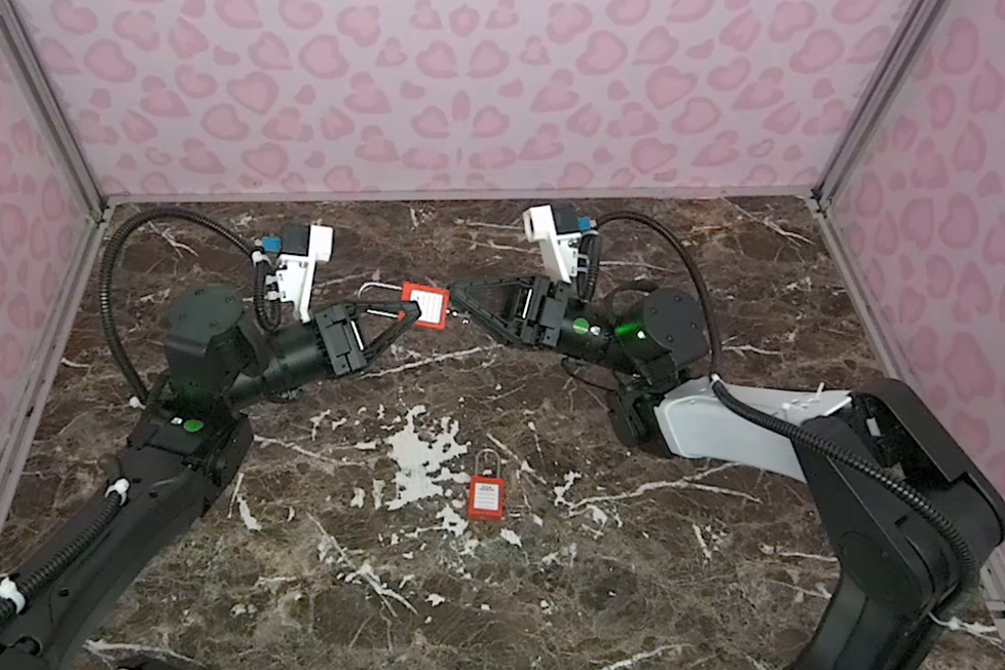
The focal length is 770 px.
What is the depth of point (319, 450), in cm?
95.1
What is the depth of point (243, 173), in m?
1.237
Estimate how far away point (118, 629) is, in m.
0.825
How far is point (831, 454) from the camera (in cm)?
49.9
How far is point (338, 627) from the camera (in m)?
0.825
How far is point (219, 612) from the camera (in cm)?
83.6
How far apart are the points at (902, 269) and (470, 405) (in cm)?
65.7
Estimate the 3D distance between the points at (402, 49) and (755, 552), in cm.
77.1
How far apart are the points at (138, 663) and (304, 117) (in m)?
0.750
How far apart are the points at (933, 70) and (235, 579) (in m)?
1.090
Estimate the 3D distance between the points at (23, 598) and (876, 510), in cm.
52.2
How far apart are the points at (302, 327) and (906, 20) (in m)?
0.905
